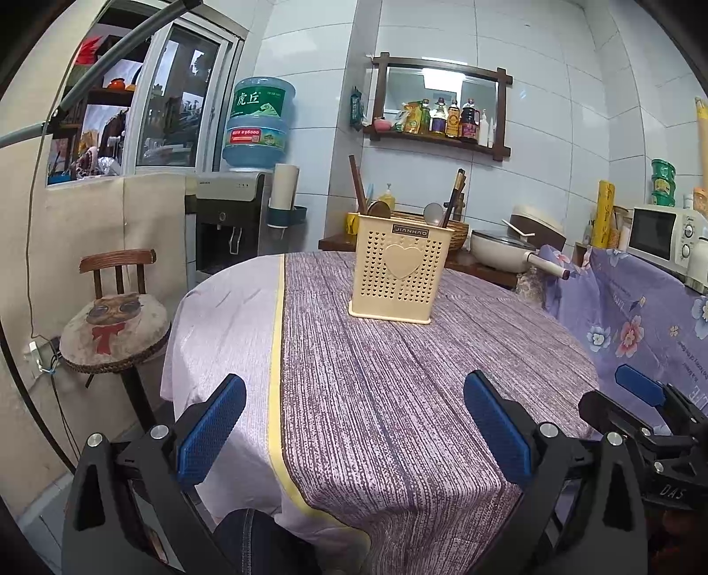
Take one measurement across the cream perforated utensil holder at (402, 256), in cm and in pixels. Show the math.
Real size ≈ 12.7 cm
Edges: (355, 265), (440, 275)
Size in the image = √((440 − 355)² + (275 − 265)²) = 86 px
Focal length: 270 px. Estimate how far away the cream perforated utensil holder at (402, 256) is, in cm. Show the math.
Distance from the camera = focal length × real size ÷ size in the image = 270 × 12.7 ÷ 86 = 39.9 cm
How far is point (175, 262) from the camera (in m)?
0.900
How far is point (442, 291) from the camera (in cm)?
58.1
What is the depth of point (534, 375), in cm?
29.6
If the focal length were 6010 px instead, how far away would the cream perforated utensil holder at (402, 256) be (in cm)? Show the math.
Distance from the camera = focal length × real size ÷ size in the image = 6010 × 12.7 ÷ 86 = 887.5 cm
